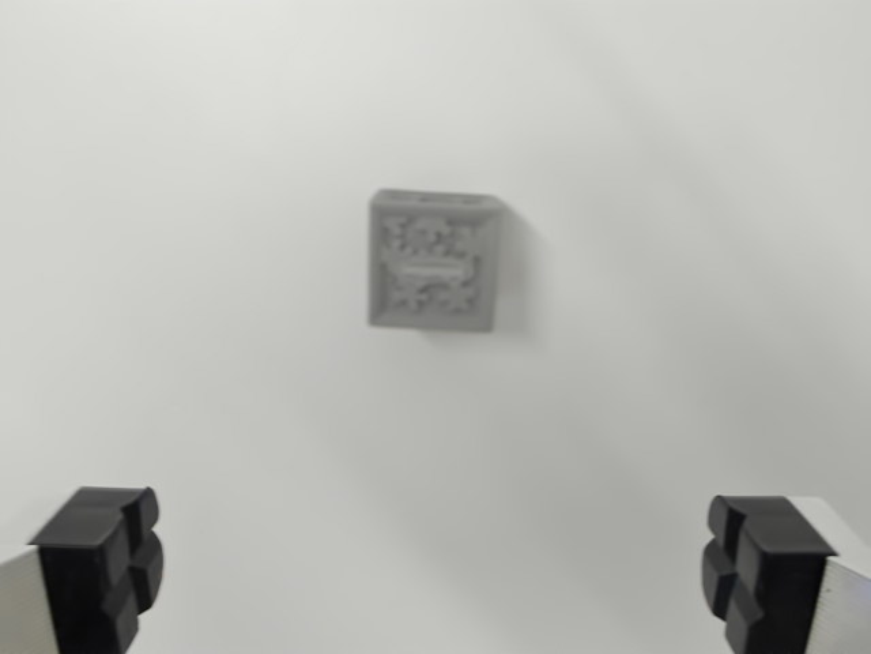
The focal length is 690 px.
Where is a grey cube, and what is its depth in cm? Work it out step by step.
Position in the image: (433, 251)
Endpoints: (370, 257), (495, 264)
Size in pixels = √((495 − 370)² + (264 − 257)²) = 125 px
Physical size ≈ 5.2 cm
Depth = focal length × physical size ÷ size in pixels = 690 × 5.2 ÷ 125 = 28.7 cm
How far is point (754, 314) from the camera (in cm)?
34.4
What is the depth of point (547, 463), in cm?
36.6
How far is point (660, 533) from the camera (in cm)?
37.7
